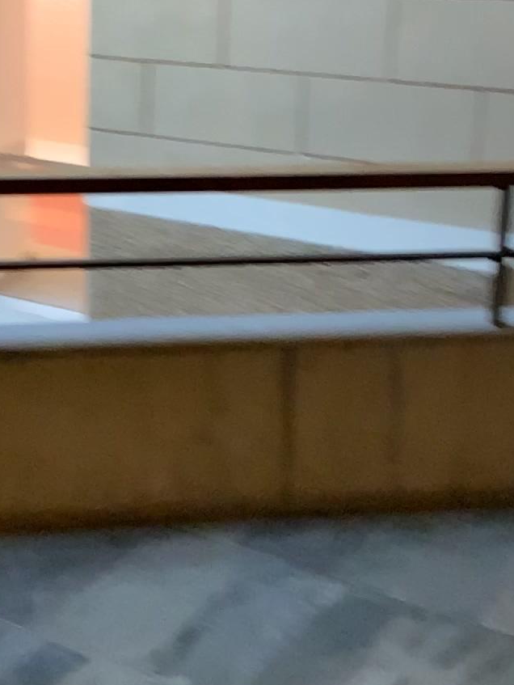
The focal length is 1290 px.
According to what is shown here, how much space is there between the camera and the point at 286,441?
11.6ft

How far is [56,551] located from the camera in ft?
10.7

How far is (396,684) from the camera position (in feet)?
9.27

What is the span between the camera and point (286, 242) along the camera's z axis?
3.45 m

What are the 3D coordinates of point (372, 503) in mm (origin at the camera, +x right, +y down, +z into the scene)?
(310, 433, 3640)

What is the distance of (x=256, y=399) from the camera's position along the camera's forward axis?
3.48 m

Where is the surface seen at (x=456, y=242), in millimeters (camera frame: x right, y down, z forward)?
(547, -277, 3594)

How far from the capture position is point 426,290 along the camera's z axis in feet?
12.0

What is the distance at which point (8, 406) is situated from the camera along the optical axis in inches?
130

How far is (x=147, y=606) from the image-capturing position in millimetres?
3035

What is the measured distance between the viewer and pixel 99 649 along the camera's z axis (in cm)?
286
